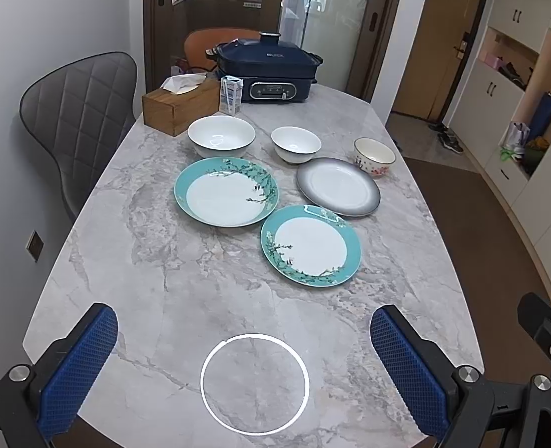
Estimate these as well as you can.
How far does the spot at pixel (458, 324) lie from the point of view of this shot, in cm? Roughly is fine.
52 centimetres.
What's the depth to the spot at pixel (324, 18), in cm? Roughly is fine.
192 centimetres.
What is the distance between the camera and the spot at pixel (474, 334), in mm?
511 millimetres.
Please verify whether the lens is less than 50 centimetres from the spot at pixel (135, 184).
No.
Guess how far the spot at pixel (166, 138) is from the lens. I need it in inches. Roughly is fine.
30 inches.
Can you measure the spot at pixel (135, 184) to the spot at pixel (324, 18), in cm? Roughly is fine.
204 centimetres.
